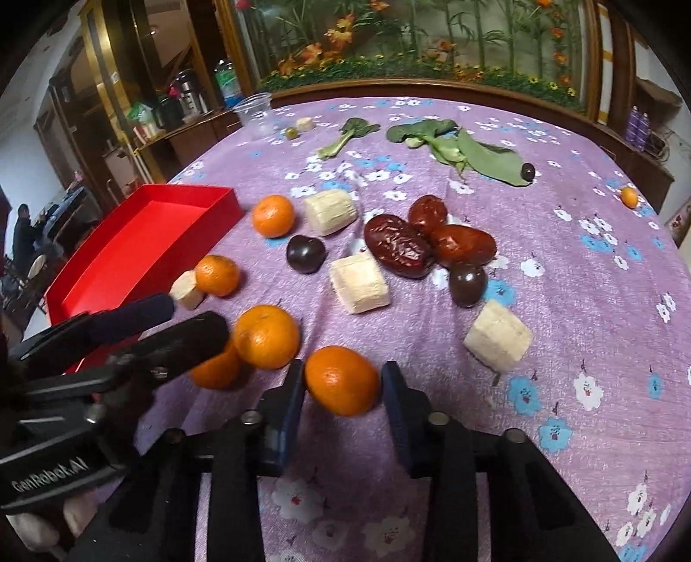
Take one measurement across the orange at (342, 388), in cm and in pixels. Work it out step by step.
Real span ≈ 3.1 cm
Edge pixels: (342, 346), (342, 416)
Span in pixels = 416 − 346 = 70 px
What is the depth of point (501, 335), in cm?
10.7
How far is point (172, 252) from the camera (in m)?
0.187
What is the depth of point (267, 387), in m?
0.136
